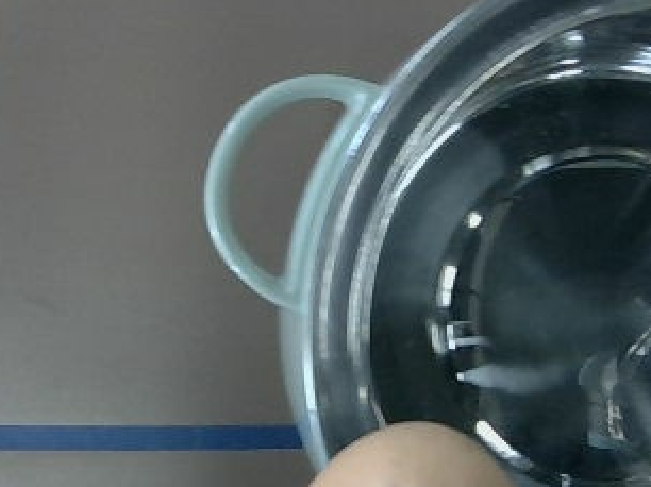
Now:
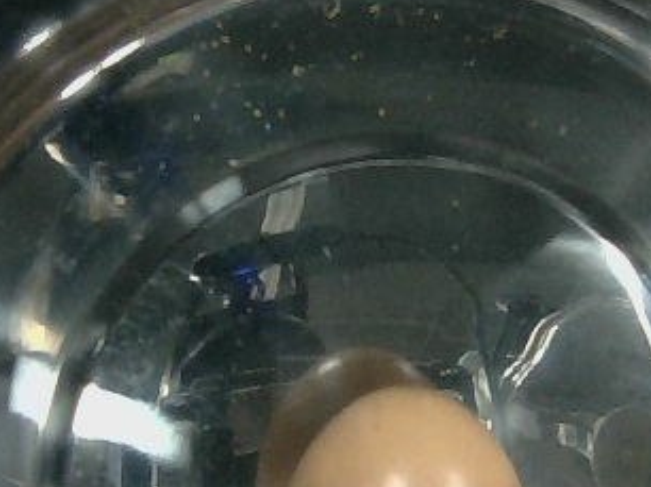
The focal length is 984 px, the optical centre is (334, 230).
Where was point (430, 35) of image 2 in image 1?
[642, 102]
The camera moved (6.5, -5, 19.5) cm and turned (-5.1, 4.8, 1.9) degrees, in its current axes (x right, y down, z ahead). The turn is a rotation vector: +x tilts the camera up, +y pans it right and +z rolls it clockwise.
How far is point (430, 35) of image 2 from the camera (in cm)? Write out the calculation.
In image 1: (642, 102)
Lens distortion: small
Corrected for the turn = (642, 102) rotated by (5.1, -4.8, -1.9) degrees = (552, 7)
Shift in x = 552 - 430 = 122 px
Pixels from centre = 552 - 334 = 218 px
Depth = (focal length · move right - pixels from centre · move ahead) / shift = (984 · 6.5 - 218 · 19.5) / 122 = (6396 - 4251) / 122 = 2145 / 122 = 17.6 cm
